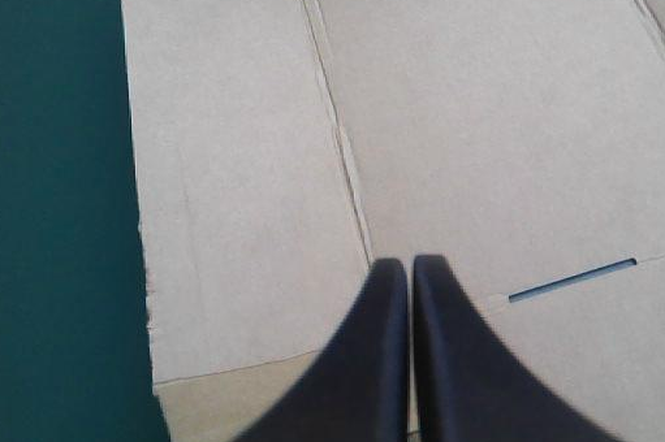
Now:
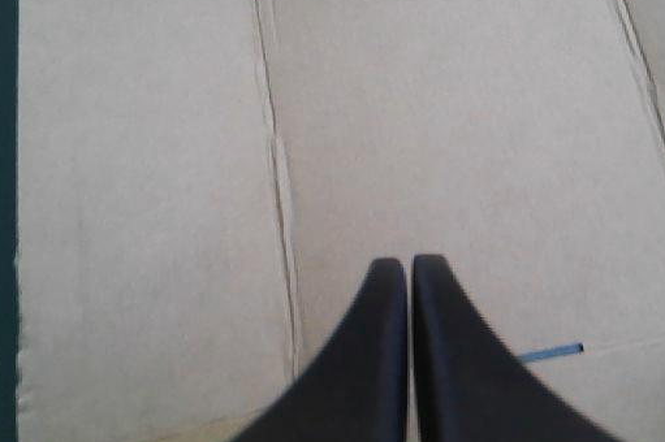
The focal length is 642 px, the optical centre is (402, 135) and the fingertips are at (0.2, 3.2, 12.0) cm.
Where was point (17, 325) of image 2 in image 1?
[144, 275]
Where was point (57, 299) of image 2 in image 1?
[174, 255]
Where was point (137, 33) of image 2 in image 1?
[217, 55]
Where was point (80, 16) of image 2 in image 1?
[172, 46]
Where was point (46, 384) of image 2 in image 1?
[170, 320]
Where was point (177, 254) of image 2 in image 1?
[266, 219]
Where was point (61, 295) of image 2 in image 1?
[177, 252]
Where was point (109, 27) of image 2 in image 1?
[196, 53]
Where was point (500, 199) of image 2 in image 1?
[541, 148]
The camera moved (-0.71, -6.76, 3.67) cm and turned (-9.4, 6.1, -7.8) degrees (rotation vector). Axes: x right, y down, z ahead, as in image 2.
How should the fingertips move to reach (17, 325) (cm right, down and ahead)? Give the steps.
Same point in image 1: (144, 275)
Lens distortion: small
Without the rotation = (144, 275) rotated by (9.4, -6.1, 7.8) degrees = (56, 130)
Disparity in y = 130 − 325 = -195 px
Pixels from centre = 130 − 135 = -5 px
Depth = (focal length × move down − pixels from centre × move ahead) ÷ disparity = (642 × (-6.76) − (-5) × 3.67) ÷ (-195) = (-4339.92 − (-18.35)) ÷ (-195) = -4321.57 ÷ (-195) = 22.2 cm
Right of the camera ≈ -13.1 cm
Down from the camera ≈ 6.5 cm
Offset = (right, down, depth) − fingertips = (-13.1, 6.5, 22.2) − (0.2, 3.2, 12.0) = (-13.3, 3.3, 10.2) cm
Between the fingers? no
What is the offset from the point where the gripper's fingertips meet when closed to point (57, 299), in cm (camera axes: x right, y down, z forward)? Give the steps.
Same point in image 1: (174, 255)
Lens distortion: small
Without the rotation = (174, 255) rotated by (9.4, -6.1, 7.8) degrees = (90, 114)
Disparity in y = 114 − 299 = -185 px
Pixels from centre = 114 − 135 = -21 px
Depth = (focal length × move down − pixels from centre × move ahead) ÷ disparity = (642 × (-6.76) − (-21) × 3.67) ÷ (-185) = (-4339.92 − (-77.07)) ÷ (-185) = -4262.85 ÷ (-185) = 23.0 cm
Right of the camera ≈ -12.2 cm
Down from the camera ≈ 5.8 cm
Offset = (right, down, depth) − fingertips = (-12.2, 5.8, 23.0) − (0.2, 3.2, 12.0) = (-12.4, 2.6, 11.0) cm
Between the fingers? no
